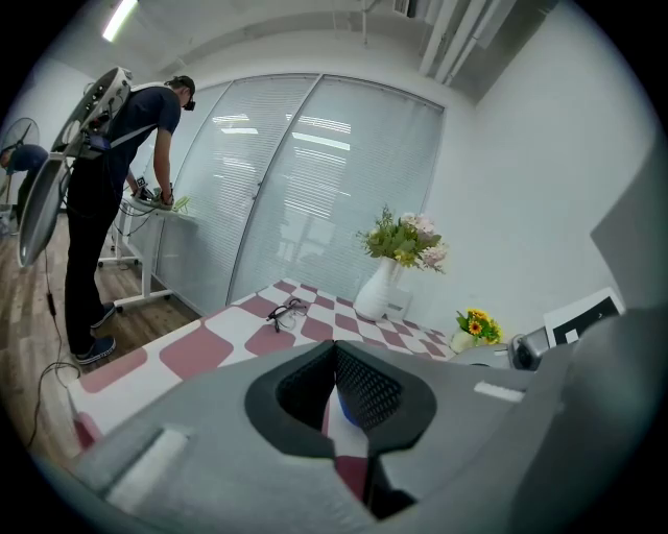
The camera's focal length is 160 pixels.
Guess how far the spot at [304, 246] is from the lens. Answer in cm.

It's 99.8 cm away.

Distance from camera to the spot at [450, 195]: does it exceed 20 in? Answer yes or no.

yes

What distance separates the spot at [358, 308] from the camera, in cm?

It's 47.7 cm away.

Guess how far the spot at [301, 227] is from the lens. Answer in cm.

Close to 99.2 cm.

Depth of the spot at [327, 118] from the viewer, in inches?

I'd estimate 36.4 in.

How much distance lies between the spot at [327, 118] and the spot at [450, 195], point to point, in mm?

Roughly 1043 mm.

